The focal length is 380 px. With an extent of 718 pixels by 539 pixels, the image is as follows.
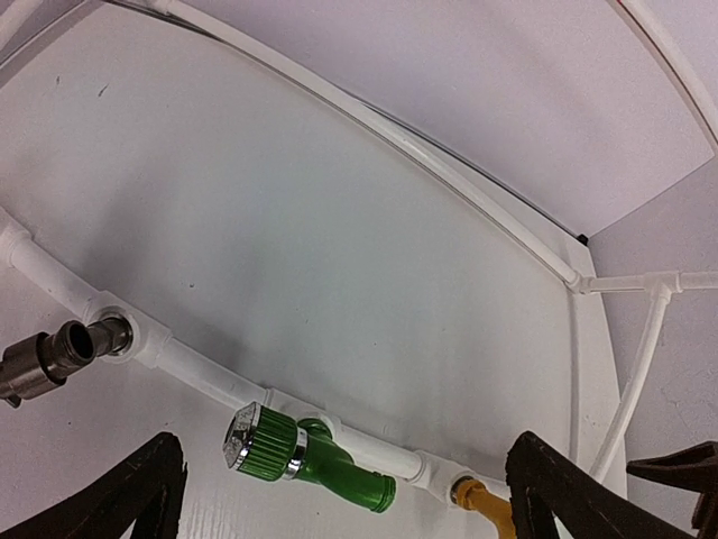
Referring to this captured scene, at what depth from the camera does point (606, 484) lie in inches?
18.16

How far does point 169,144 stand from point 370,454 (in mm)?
359

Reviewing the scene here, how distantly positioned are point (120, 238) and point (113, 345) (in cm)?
13.8

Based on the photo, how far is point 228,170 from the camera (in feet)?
1.259

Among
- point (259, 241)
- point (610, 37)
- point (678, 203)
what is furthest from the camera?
point (678, 203)

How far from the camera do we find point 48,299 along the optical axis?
0.238m

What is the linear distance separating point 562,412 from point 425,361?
0.897 ft

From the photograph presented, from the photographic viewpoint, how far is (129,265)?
28.8cm

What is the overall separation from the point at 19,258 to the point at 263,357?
230mm

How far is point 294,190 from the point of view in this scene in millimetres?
415

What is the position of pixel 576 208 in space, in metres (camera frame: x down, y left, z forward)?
(-0.120, -0.498, 0.735)

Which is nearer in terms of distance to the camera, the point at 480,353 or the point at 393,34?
the point at 480,353

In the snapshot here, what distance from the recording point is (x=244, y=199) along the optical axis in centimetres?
37.6

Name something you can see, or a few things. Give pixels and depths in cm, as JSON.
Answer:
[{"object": "dark grey faucet", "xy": [51, 357], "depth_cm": 13.0}]

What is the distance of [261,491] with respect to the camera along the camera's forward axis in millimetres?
258

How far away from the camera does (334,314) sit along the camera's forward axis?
0.368 metres

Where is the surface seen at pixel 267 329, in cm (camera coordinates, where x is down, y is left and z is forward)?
(5.9, 7.2, 32.7)

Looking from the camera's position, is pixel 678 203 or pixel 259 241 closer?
pixel 259 241
